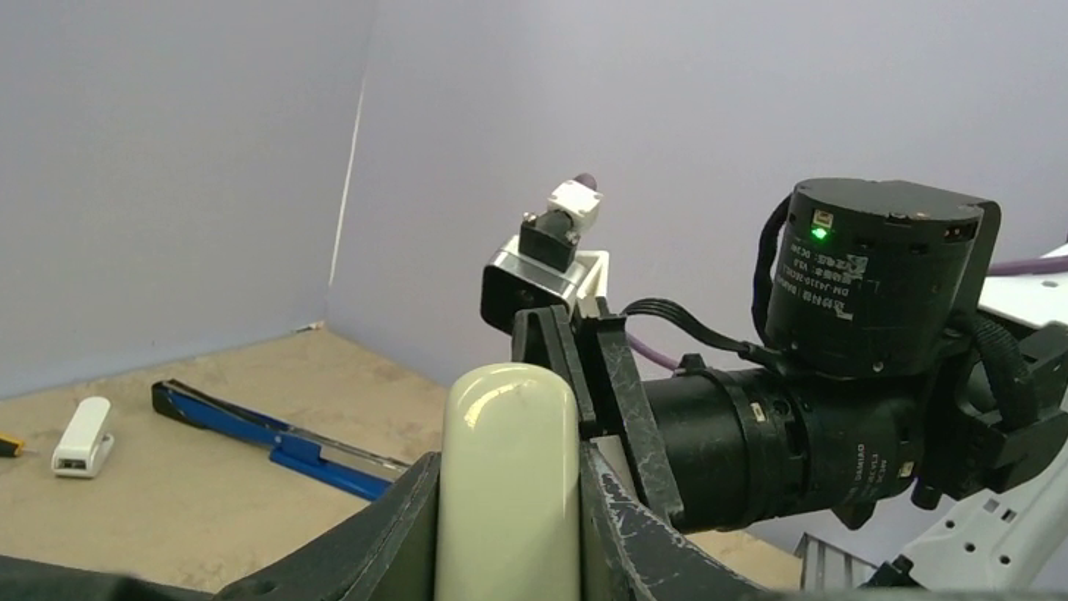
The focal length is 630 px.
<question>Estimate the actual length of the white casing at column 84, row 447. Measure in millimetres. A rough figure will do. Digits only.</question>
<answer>65</answer>
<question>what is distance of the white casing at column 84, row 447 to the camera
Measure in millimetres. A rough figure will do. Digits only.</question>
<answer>490</answer>
